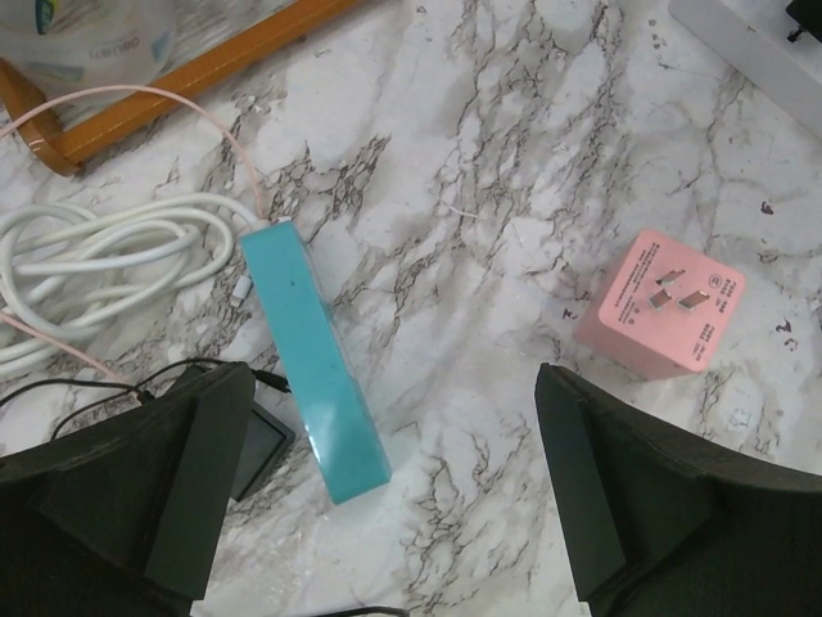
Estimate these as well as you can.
<question>Mirror this picture across its horizontal midline: is the white power strip now left or right of centre?</question>
<answer>right</answer>
<question>Is there more horizontal room between the pink plug and the right edge of the photo than between it and the left edge?</question>
<answer>no</answer>
<question>With the camera turning rightward, would whatever is at the centre of the current view leave the shot earlier or later than the white power strip?</question>
<answer>earlier</answer>
<question>Suppose the left side of the image were blacked out. Would the pink plug be hidden?</question>
<answer>no</answer>
